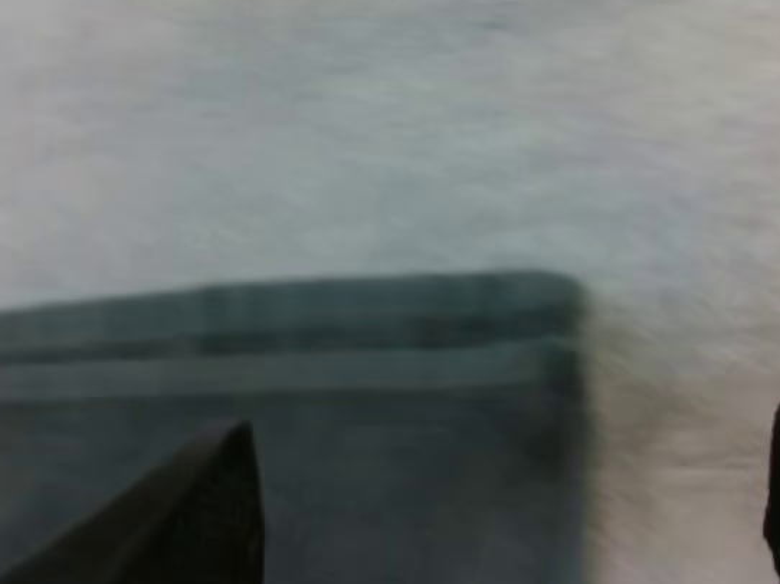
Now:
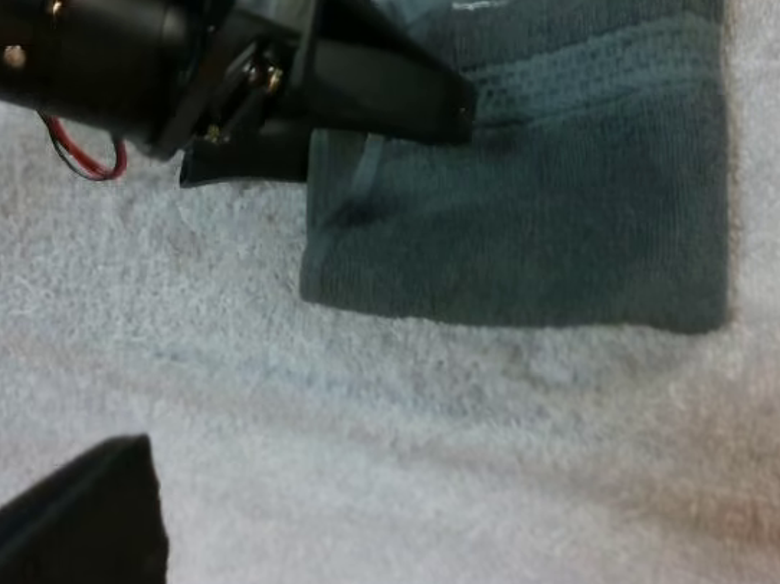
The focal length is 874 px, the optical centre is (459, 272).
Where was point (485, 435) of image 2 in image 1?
out of view
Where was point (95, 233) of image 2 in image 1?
out of view
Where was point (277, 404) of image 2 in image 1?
out of view
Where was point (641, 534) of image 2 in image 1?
out of view
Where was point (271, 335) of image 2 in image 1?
out of view
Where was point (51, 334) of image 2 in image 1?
out of view
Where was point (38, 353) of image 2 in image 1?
out of view
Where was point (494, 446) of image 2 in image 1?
out of view
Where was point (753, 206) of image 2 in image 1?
out of view
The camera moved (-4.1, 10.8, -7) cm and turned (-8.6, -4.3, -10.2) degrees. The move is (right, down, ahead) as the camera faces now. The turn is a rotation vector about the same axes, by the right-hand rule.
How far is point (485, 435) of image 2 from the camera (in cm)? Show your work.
Same point in image 1: out of view, so can't triangulate
Depth ≈ 33.2 cm
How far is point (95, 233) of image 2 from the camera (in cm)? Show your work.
Same point in image 1: out of view, so can't triangulate
Depth ≈ 40.6 cm
